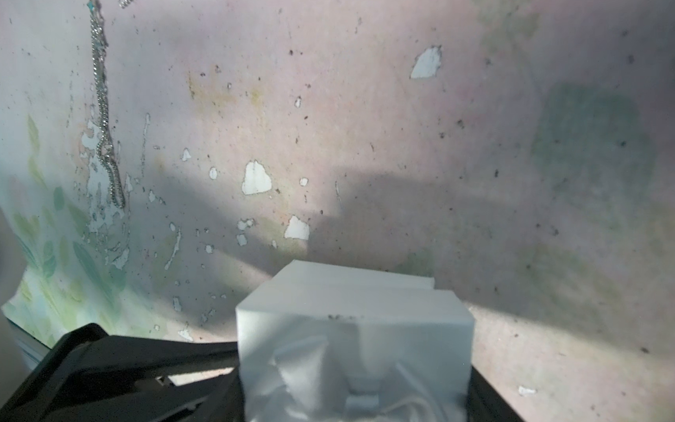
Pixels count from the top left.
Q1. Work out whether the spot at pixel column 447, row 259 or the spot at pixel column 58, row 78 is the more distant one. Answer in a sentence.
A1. The spot at pixel column 58, row 78, it's more distant.

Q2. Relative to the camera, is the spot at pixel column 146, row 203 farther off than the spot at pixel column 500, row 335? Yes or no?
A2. Yes.

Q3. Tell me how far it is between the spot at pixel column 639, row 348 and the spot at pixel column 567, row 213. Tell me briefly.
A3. Close to 0.054 m.

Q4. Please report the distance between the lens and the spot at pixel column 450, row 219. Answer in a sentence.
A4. The depth is 0.113 m.

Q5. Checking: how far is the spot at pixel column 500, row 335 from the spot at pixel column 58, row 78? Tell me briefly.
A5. Approximately 0.333 m.

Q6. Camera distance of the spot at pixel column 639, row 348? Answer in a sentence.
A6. I'd say 0.094 m.

